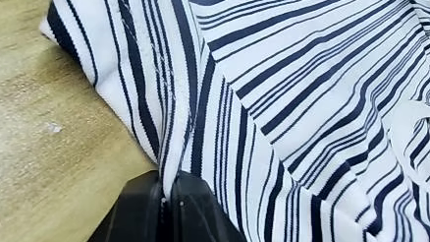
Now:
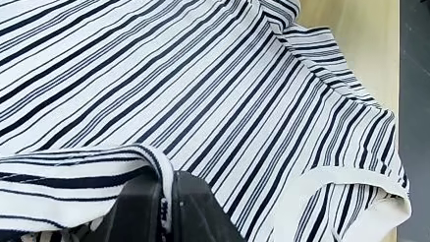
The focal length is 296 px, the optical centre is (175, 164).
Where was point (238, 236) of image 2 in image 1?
on the gripper
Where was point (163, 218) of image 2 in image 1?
on the gripper
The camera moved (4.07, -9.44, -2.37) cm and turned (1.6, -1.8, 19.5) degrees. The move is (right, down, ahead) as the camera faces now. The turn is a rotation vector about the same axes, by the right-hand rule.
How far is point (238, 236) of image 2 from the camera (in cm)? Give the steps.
Match in image 1: it moves with the camera, so can't triangulate
Depth by eye ≈ 6.6 cm
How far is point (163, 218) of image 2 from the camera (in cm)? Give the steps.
Match in image 1: it moves with the camera, so can't triangulate
Depth by eye ≈ 7.8 cm
